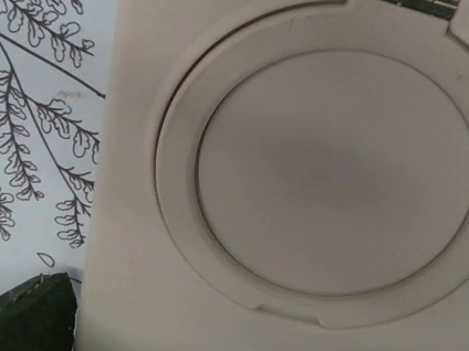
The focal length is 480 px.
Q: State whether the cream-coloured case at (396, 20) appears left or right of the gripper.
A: right
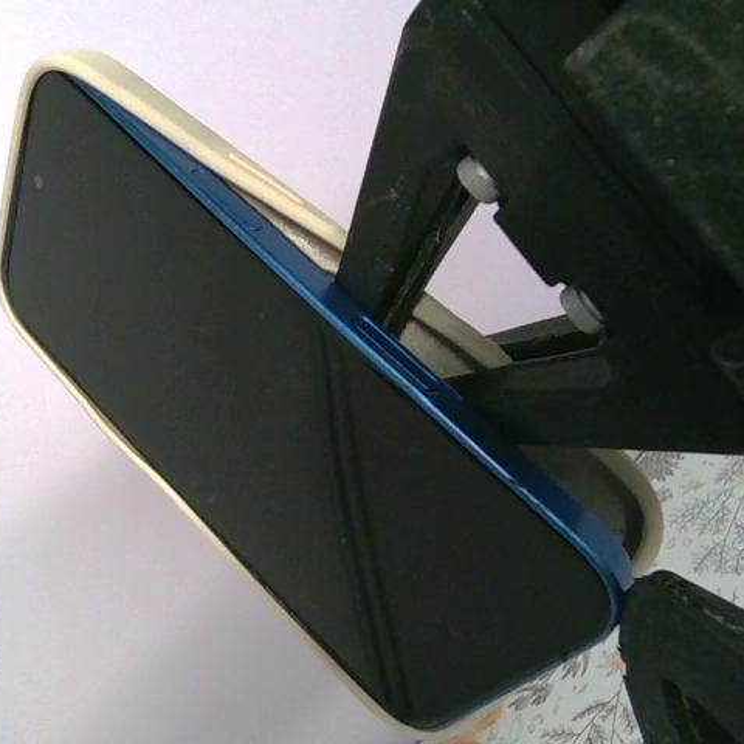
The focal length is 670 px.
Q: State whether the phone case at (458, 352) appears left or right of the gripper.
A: right
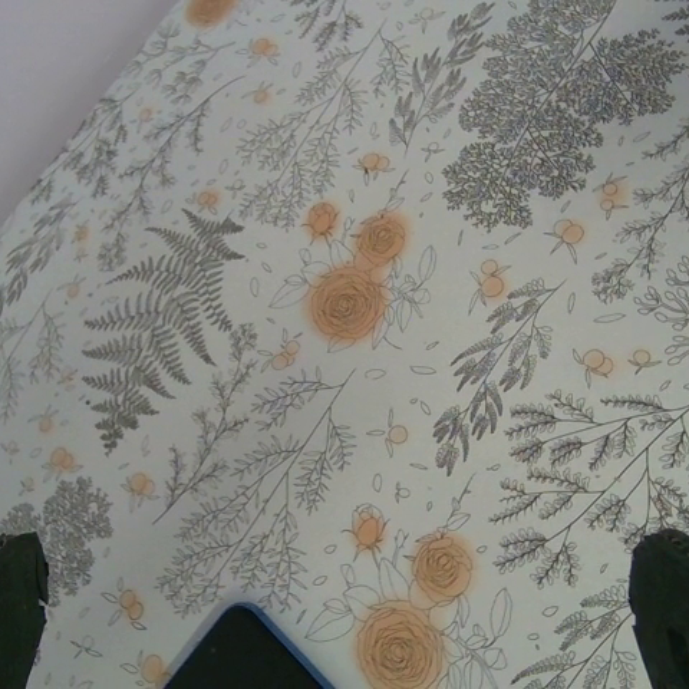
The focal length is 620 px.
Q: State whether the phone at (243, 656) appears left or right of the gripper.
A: left
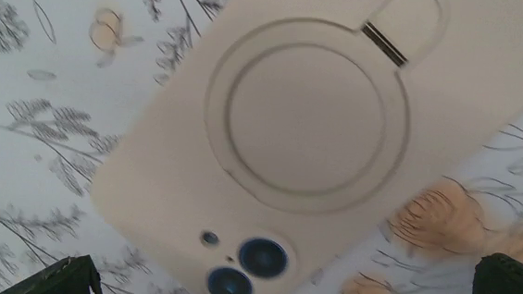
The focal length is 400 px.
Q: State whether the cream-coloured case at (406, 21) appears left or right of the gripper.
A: right
